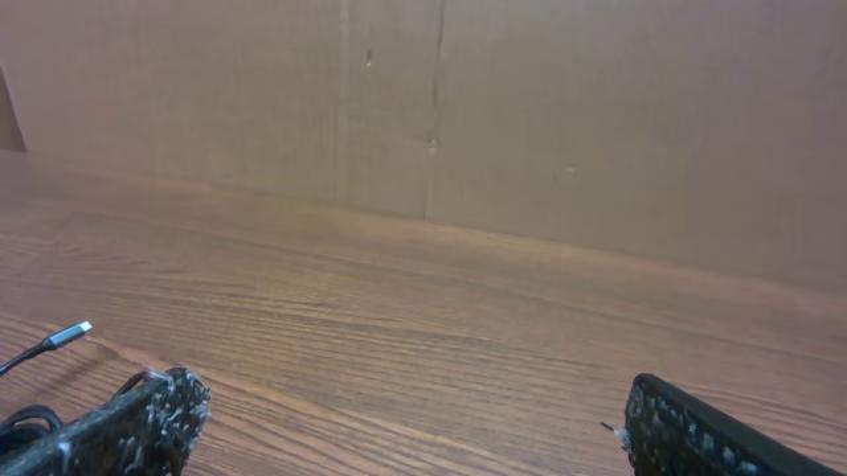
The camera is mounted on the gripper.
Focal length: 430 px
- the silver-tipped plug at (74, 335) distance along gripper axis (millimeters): 223
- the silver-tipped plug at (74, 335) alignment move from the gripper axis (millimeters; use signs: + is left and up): [+298, -158]
